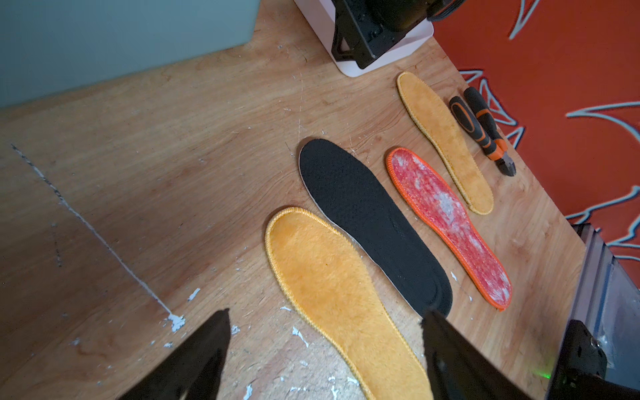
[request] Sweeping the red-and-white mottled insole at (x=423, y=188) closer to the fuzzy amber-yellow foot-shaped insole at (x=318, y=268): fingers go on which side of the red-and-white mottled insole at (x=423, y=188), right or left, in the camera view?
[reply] Right.
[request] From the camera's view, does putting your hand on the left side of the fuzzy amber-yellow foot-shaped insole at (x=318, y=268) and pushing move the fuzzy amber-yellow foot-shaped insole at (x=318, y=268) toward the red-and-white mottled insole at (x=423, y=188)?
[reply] Yes.
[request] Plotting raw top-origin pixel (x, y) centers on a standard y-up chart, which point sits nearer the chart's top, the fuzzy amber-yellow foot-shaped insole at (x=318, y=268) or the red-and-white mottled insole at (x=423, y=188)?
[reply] The fuzzy amber-yellow foot-shaped insole.
